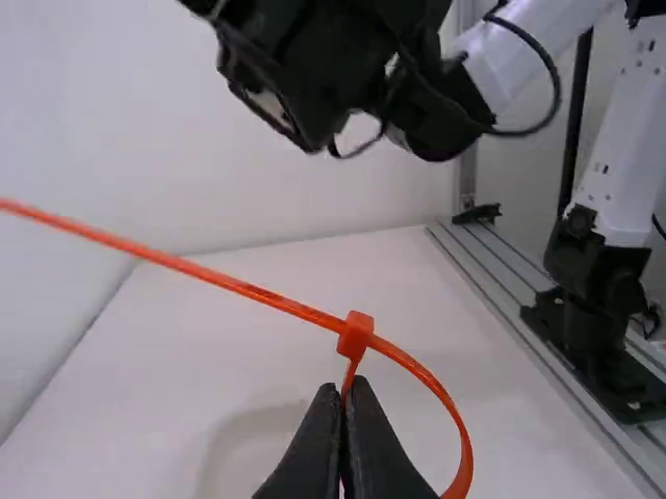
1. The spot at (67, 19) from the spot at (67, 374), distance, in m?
Roughly 0.632 m.
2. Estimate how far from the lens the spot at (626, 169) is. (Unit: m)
Somewhere near 0.364 m.
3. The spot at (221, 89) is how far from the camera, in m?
It's roughly 0.815 m from the lens.
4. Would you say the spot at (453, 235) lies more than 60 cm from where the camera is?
Yes.
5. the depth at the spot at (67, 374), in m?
Approximately 0.591 m.
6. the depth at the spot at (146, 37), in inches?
Maybe 30.0 in.
